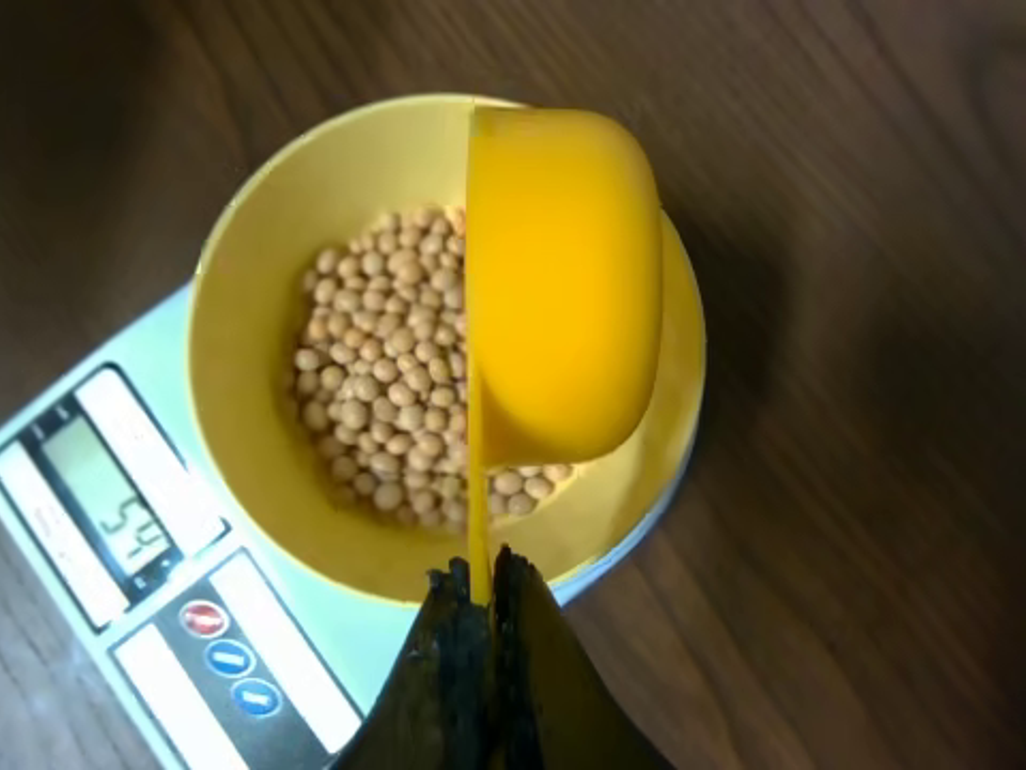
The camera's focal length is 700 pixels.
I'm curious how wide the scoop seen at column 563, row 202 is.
Best guess: 0.028 m.
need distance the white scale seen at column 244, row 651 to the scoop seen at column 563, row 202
I get 0.176 m.
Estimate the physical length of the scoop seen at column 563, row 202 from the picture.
Probably 0.054 m.
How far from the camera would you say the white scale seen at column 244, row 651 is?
It's roughly 0.211 m from the lens.
